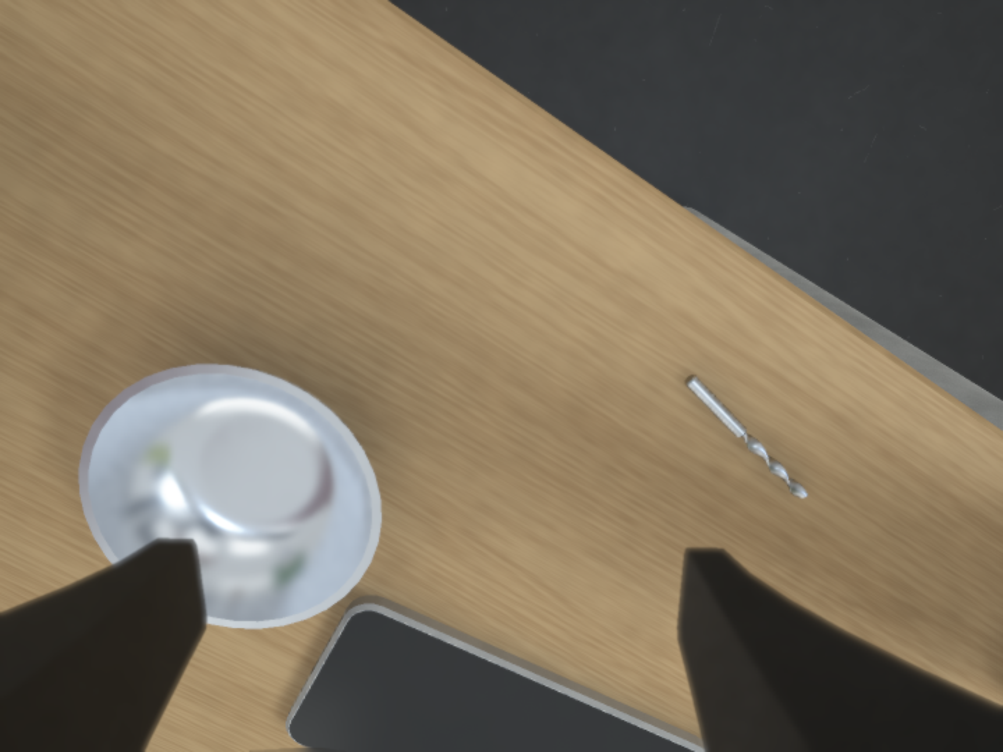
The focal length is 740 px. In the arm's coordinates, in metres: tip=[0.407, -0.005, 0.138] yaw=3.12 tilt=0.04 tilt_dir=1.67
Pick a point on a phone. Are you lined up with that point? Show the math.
Phone: pixel (454, 695)
Spot straight below the gripper: (483, 304)
Error right in the picture ≈ -0.013 m
Error up in the picture ≈ -0.153 m
Picture right, in the arm's axes = (cos(yaw), sin(yaw)) = (cos(3.12), sin(3.12)) = (-1.000, 0.022)
Picture up, in the arm's axes = (-sin(yaw), cos(yaw)) = (-0.022, -1.000)
Move = error right × picture right + error up × picture up = -0.013 × (-1.000, 0.022) + (-0.153) × (-0.022, -1.000) = (0.016, 0.153) m
Goal = tip + move = (0.407, -0.005) + (0.016, 0.153) = (0.423, 0.148) m
Length of the move = √(0.016² + 0.153²) = 0.154 m
Lined up (within 0.02 m)? 0.154 ≥ 0.02, so no
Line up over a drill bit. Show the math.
Drill bit: pixel (741, 432)
Spot straight below the gripper: (483, 304)
Error right in the picture ≈ 0.086 m
Error up in the picture ≈ -0.042 m
Picture right, in the arm's axes = (cos(yaw), sin(yaw)) = (cos(3.12), sin(3.12)) = (-1.000, 0.022)
Picture up, in the arm's axes = (-sin(yaw), cos(yaw)) = (-0.022, -1.000)
Move = error right × picture right + error up × picture up = 0.086 × (-1.000, 0.022) + (-0.042) × (-0.022, -1.000) = (-0.085, 0.044) m
Goal = tip + move = (0.407, -0.005) + (-0.085, 0.044) = (0.322, 0.039) m
Length of the move = √((-0.085)² + 0.044²) = 0.096 m
Lined up already (within 0.02 m)? 0.096 ≥ 0.02, so no
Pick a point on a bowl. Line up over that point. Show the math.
Bowl: pixel (236, 489)
Spot straight below the gripper: (483, 304)
Error right in the picture ≈ -0.088 m
Error up in the picture ≈ -0.066 m
Picture right, in the arm's axes = (cos(yaw), sin(yaw)) = (cos(3.12), sin(3.12)) = (-1.000, 0.022)
Picture up, in the arm's axes = (-sin(yaw), cos(yaw)) = (-0.022, -1.000)
Move = error right × picture right + error up × picture up = -0.088 × (-1.000, 0.022) + (-0.066) × (-0.022, -1.000) = (0.089, 0.064) m
Goal = tip + move = (0.407, -0.005) + (0.089, 0.064) = (0.496, 0.059) m
Length of the move = √(0.089² + 0.064²) = 0.110 m
Lined up already (within 0.02 m)? 0.110 ≥ 0.02, so no
